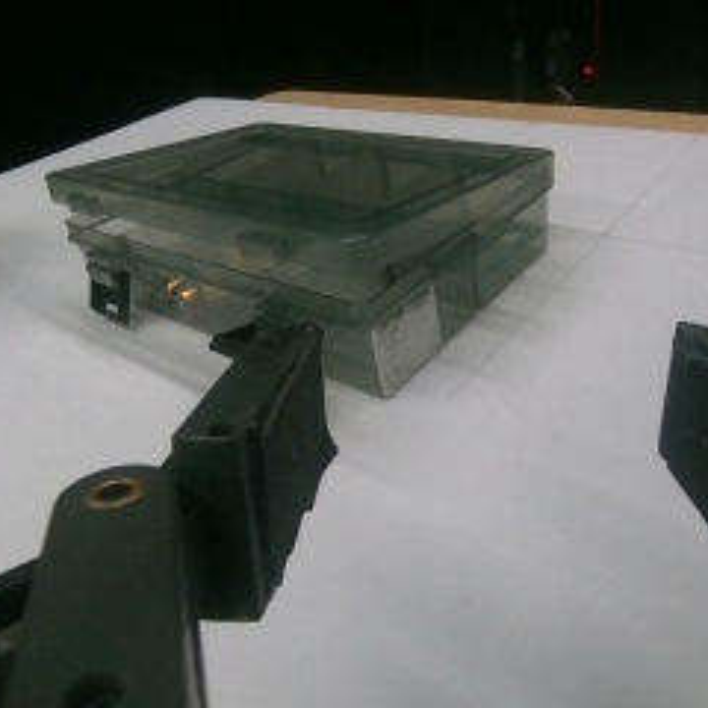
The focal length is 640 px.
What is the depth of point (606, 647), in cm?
14.8
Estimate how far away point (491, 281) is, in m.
0.264
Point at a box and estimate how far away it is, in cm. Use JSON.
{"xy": [269, 225], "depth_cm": 21.5}
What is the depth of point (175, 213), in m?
0.246
